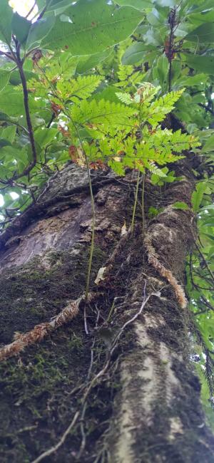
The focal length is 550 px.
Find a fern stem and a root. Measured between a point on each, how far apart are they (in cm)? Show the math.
Fern stem: at (93, 211), depth ≈ 66.4 cm
Root: at (165, 272), depth ≈ 66.0 cm
Difference across the image ≈ 11.2 cm
Depth difference = 66.4 - 66.0 = 0.4 cm
Straight-line distance = √(difference across the image² + depth difference²) = √(11.2² + 0.4²) = 11.2 cm
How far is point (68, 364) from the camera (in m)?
0.54
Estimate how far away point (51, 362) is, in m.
0.53
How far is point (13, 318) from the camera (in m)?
0.58
